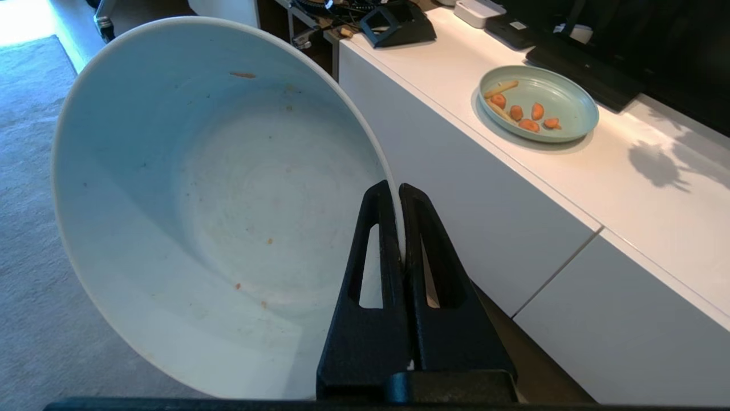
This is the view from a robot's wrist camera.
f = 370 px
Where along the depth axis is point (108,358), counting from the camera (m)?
0.714 m
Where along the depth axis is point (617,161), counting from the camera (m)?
0.568 m
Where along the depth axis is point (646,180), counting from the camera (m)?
0.549 m
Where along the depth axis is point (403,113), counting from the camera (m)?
0.683 m
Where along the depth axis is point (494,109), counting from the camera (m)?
0.600 m
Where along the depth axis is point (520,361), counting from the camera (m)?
0.772 m
